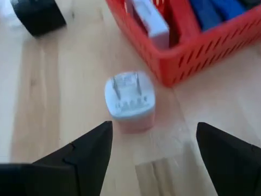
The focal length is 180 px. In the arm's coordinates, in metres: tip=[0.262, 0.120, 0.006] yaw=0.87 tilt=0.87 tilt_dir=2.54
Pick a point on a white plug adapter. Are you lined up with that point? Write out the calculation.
White plug adapter: at (130, 100)
Where the gripper would land if lowered vertically: (156, 139)
Gap right in the image ≈ -0.014 m
Gap up in the image ≈ 0.014 m
Image right, in the arm's axes = (cos(yaw), sin(yaw)) = (cos(0.87), sin(0.87)) = (0.645, 0.764)
Image up, in the arm's axes = (-sin(yaw), cos(yaw)) = (-0.764, 0.645)
Move = gap right × image right + gap up × image up = -0.014 × (0.645, 0.764) + 0.014 × (-0.764, 0.645) = (-0.020, -0.002) m
Goal = tip + move = (0.262, 0.120) + (-0.020, -0.002) = (0.242, 0.118) m
Length of the move = √((-0.020)² + (-0.002)²) = 0.02010 m
Lined up (within 0.02 m)? 0.02010 ≥ 0.02, so no
